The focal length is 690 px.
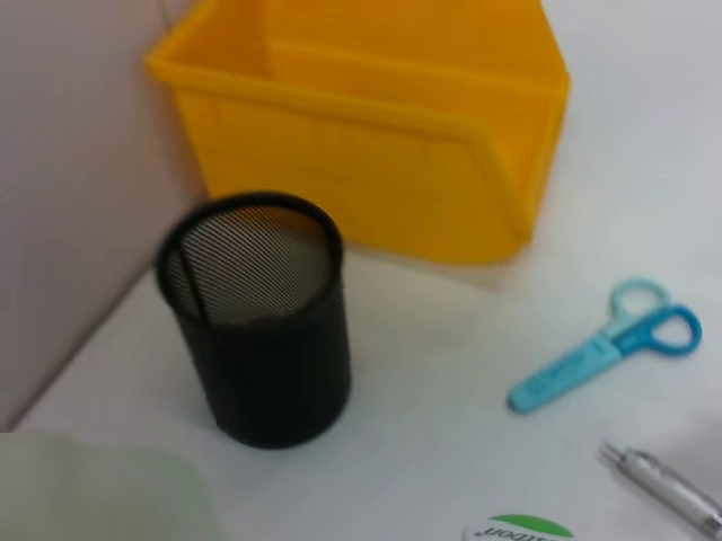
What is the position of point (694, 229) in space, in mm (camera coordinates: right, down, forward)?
(218, -28, 445)

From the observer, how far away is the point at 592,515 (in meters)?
0.327

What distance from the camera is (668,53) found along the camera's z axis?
573mm

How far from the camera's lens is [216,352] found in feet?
0.963

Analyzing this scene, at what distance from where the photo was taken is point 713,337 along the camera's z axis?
0.390 metres

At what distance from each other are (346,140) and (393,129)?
3.0 cm

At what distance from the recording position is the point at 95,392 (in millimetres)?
382

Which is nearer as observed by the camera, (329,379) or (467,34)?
(329,379)

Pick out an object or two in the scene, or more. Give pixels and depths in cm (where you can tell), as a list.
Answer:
- bin [372, 125]: 35.8 cm
- scissors [598, 355]: 37.6 cm
- pen holder [254, 321]

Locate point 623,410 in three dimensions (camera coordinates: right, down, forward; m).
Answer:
(0.141, 0.072, 0.363)

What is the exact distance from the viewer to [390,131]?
356mm

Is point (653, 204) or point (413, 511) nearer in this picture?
point (413, 511)

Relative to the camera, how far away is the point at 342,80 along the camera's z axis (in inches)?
19.40

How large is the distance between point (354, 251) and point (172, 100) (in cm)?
14.7

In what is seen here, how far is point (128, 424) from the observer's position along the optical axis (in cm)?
36.8

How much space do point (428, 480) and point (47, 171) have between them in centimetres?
24.4

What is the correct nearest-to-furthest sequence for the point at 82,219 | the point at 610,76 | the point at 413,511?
the point at 413,511
the point at 82,219
the point at 610,76

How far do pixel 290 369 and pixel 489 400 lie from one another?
0.395 feet
